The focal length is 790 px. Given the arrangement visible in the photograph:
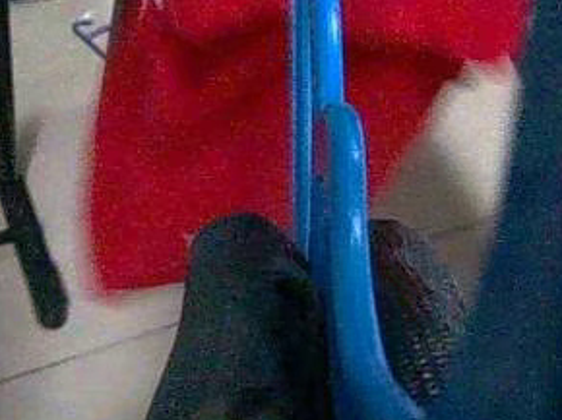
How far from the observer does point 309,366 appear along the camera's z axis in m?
0.065

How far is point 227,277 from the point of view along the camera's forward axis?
7.3 cm

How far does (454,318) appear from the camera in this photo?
6.8 cm

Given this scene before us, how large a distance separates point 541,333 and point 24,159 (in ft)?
3.310

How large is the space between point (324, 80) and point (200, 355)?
4.3 cm

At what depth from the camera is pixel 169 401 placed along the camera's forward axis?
0.211 feet

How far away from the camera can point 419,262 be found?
0.075 m

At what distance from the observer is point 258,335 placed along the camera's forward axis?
65 millimetres

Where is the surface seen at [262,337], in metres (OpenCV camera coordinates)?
(-0.002, 0.011, 0.065)

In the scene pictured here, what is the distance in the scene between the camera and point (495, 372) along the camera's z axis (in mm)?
53

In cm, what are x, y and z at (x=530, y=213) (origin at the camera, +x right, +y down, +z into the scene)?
(1.6, 0.0, 5.0)

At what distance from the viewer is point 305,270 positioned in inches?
3.00

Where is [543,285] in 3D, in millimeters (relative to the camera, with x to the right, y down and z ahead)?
(16, 5, 49)

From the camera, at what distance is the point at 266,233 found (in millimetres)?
80
